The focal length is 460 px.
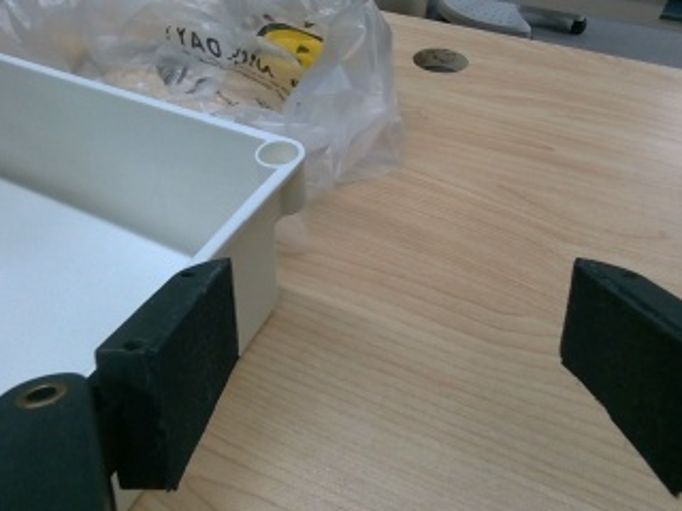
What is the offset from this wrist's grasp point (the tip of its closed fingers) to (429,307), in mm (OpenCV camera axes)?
(31, 17, 116)

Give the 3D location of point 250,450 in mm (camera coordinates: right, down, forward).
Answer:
(-35, 76, 182)

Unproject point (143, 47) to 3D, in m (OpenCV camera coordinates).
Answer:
(-0.161, -0.170, 0.383)

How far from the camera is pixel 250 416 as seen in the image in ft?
0.627

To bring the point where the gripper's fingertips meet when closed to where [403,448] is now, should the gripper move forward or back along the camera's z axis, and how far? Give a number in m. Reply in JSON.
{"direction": "forward", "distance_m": 0.070}

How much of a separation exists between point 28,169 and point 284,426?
8.60 inches

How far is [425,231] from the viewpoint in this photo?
0.866 feet

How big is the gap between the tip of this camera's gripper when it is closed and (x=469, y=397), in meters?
0.108

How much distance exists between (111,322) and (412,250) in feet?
0.508

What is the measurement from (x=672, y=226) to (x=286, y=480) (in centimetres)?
25.6

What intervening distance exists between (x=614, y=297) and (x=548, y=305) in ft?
0.521

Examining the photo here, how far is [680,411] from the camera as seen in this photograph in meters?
0.067

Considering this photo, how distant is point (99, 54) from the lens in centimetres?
37.5

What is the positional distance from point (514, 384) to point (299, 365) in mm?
95

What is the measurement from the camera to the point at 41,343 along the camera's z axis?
21.2 centimetres

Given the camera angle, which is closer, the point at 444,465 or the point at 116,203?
the point at 444,465

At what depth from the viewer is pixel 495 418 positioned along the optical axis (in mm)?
190

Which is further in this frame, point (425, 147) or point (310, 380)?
point (425, 147)

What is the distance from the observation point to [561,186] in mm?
291

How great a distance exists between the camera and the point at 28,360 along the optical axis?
0.206 metres

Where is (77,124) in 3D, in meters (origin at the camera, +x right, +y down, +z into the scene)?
(-0.130, -0.065, 0.232)

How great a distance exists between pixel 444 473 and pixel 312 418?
0.184 feet

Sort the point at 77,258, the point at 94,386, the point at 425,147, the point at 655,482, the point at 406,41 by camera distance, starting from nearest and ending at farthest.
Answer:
the point at 94,386, the point at 655,482, the point at 77,258, the point at 425,147, the point at 406,41

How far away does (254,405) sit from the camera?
0.195 m

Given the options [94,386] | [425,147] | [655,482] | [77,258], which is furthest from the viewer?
[425,147]

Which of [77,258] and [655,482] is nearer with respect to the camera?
[655,482]

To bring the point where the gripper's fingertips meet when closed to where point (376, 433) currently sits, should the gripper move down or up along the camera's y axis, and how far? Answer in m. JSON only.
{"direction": "down", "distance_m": 0.064}
